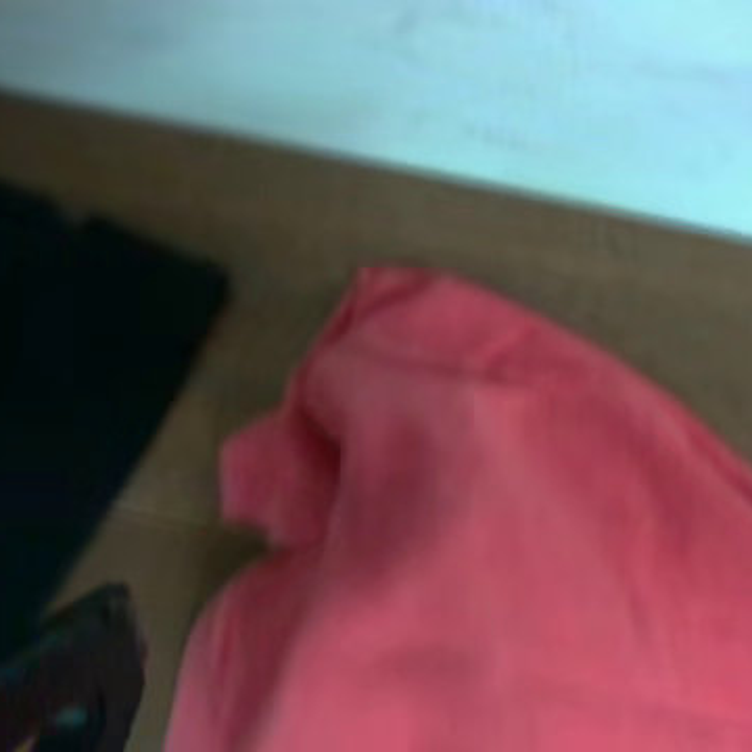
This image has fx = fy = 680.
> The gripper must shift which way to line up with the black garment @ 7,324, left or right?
left
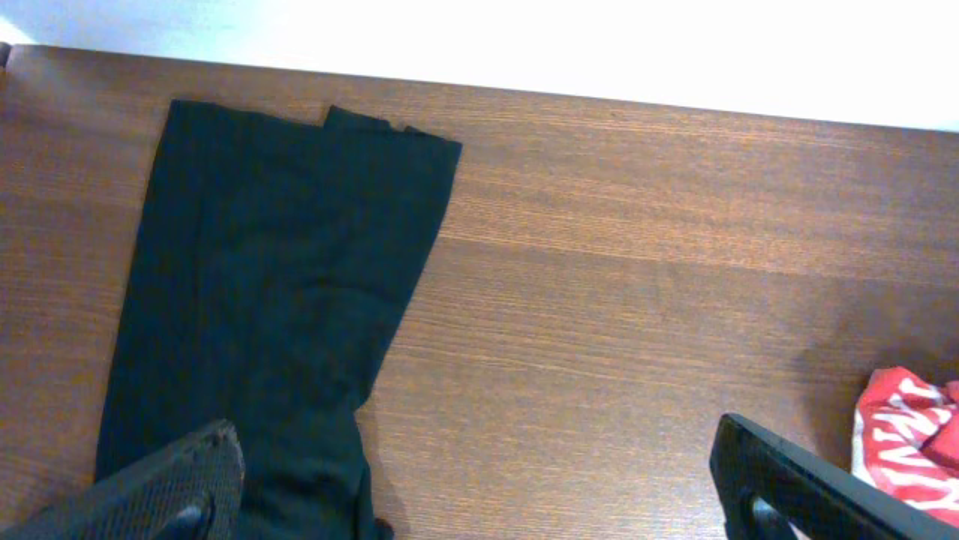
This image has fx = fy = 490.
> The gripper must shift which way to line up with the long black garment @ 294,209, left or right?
left
